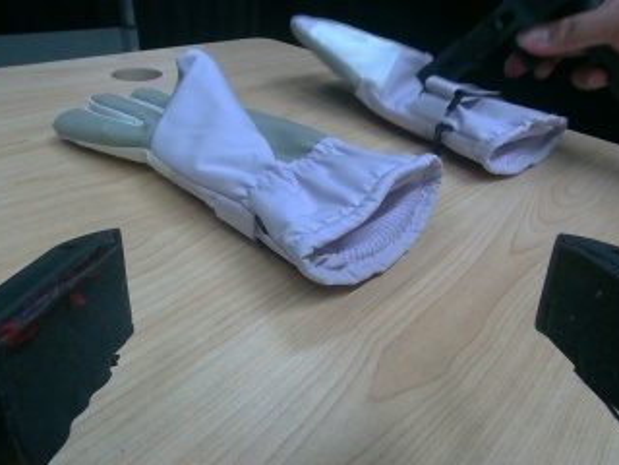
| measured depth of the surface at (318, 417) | 139 mm. |
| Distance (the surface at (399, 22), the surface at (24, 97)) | 458 mm. |
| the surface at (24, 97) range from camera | 346 mm. |
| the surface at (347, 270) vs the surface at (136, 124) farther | The surface at (136, 124). |
